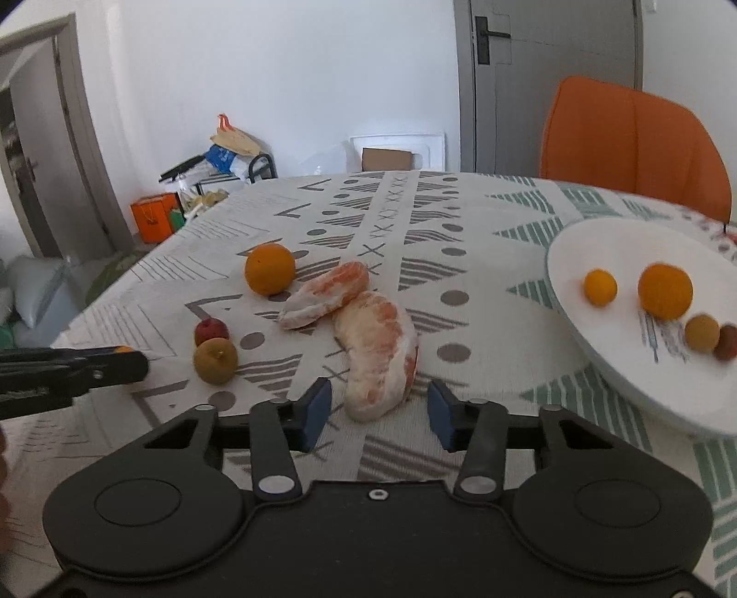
From the bigger segment near (x=380, y=350), how far is the smaller segment near (x=327, y=295)?
Answer:
0.053 m.
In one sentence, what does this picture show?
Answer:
A black gripper faces peeled citrus pieces and small round fruits on a patterned tablecloth, with a white plate holding more round items to the right.
Which is nearer to us in this shot, point (x=474, y=205) or point (x=271, y=77)?
Answer:
Point (x=474, y=205).
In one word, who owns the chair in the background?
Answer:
Unknown
I'd like the distance from the camera to the smaller segment near (x=327, y=295).
Answer:
0.208 m.
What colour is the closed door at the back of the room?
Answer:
Grey
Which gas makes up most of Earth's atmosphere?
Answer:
Nitrogen
